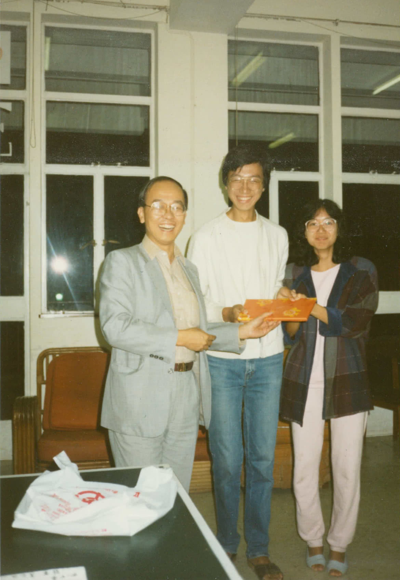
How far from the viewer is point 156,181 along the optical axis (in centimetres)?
192

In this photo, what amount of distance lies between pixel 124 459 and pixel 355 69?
473 cm

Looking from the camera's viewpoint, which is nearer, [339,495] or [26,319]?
[339,495]

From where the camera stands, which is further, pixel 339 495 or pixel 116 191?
pixel 116 191

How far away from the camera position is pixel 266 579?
2184mm

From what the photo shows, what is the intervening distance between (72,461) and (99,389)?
2.01ft

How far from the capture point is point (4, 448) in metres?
4.11

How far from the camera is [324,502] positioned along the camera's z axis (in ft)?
10.4

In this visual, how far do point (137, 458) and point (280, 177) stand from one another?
3733 millimetres

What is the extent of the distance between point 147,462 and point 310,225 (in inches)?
52.4

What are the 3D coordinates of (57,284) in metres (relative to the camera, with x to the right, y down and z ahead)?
(-1.28, -0.05, 4.32)

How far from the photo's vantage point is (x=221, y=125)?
4.30 metres

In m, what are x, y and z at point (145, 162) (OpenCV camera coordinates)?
(-0.51, -1.19, 4.47)

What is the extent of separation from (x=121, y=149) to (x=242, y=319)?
3.01 metres

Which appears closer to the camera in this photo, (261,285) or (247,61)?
(261,285)

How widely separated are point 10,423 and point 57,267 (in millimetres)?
1406

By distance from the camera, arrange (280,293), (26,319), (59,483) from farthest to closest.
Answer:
(26,319)
(280,293)
(59,483)

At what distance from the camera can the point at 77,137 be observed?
4.41 meters

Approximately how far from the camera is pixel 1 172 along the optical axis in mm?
4176

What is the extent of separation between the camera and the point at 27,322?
165 inches

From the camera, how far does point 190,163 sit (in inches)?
168

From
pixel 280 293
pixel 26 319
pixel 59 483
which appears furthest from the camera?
pixel 26 319

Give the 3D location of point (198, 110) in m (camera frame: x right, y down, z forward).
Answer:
(-0.02, -1.59, 4.25)
